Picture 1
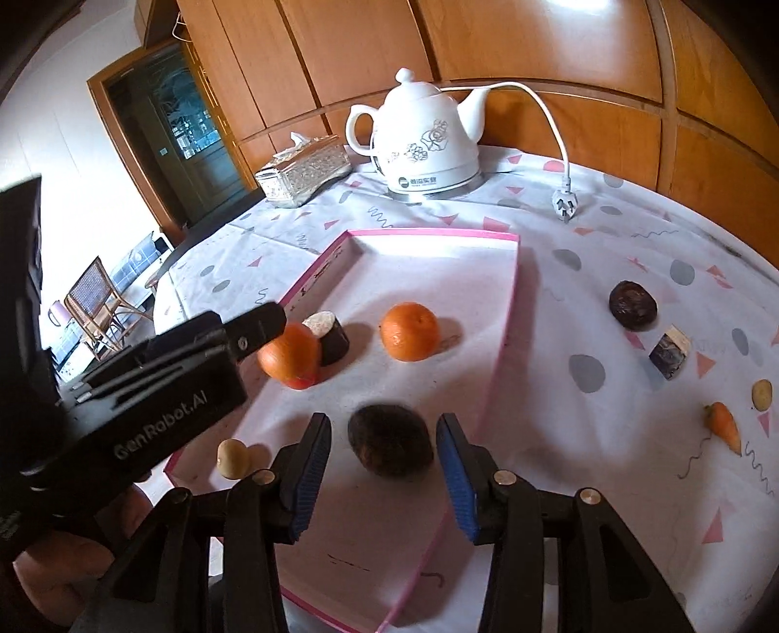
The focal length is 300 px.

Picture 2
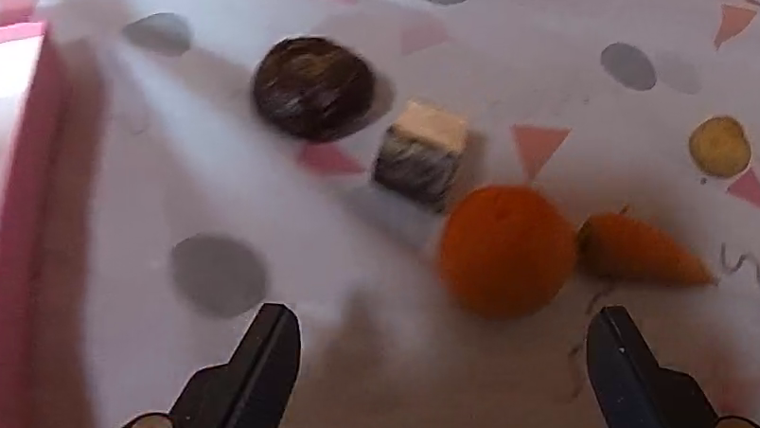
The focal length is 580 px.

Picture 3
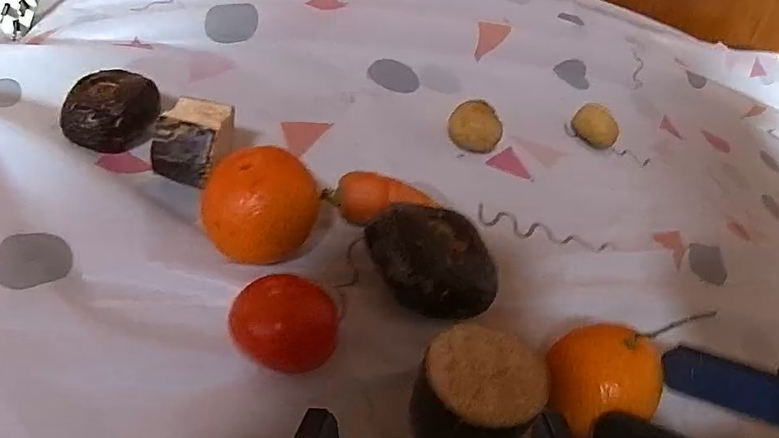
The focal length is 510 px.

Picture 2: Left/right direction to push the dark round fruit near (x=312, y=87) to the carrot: right.
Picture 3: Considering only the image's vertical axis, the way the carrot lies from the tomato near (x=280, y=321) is up.
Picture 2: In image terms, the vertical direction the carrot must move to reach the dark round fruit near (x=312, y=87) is up.
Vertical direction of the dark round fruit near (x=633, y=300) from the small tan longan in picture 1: up
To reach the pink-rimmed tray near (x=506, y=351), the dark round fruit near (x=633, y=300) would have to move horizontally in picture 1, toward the left.
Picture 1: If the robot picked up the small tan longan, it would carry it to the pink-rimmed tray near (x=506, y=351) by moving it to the right in the frame.
